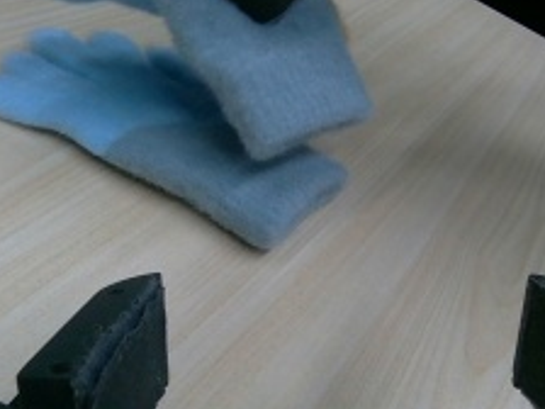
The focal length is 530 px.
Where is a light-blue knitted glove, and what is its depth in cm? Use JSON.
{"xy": [115, 96], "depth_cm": 19.8}
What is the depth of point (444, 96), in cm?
29.7
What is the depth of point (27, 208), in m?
0.17
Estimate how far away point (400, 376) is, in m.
0.17
